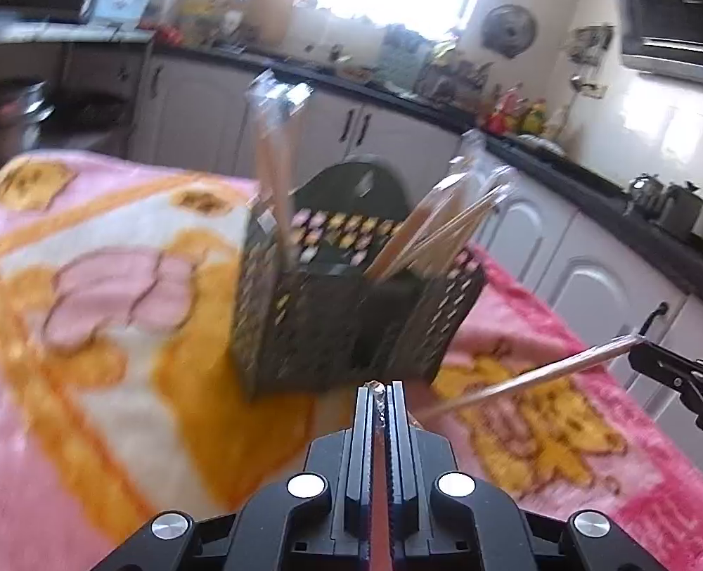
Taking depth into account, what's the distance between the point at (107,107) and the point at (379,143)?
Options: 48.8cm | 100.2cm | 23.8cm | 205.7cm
100.2cm
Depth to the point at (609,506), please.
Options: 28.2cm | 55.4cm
28.2cm
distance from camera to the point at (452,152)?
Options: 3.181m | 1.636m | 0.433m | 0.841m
1.636m
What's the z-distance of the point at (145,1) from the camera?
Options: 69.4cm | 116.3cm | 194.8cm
116.3cm
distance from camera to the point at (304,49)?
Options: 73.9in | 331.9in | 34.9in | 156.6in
73.9in
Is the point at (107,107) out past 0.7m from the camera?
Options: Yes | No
Yes
